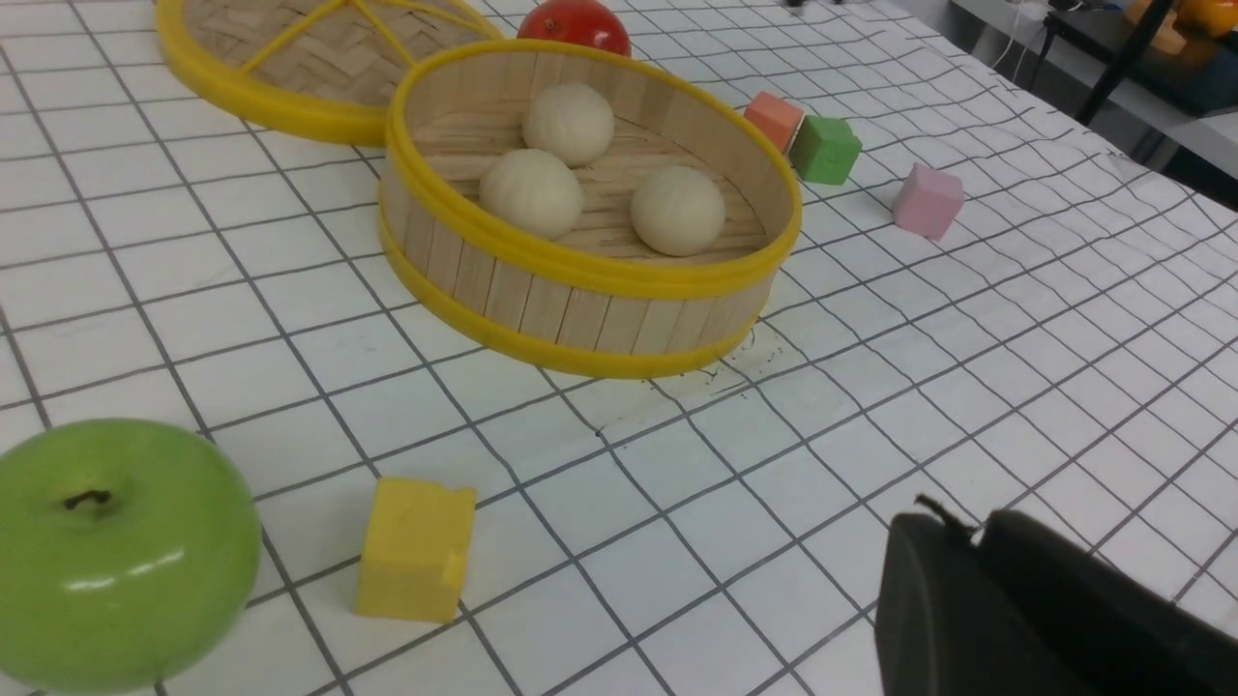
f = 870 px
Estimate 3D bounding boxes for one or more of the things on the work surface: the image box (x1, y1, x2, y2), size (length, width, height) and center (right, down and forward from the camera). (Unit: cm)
- yellow block: [355, 478, 476, 624], [3.5, 3.4, 3.2], [-7.1, 7.3, 30.7] cm

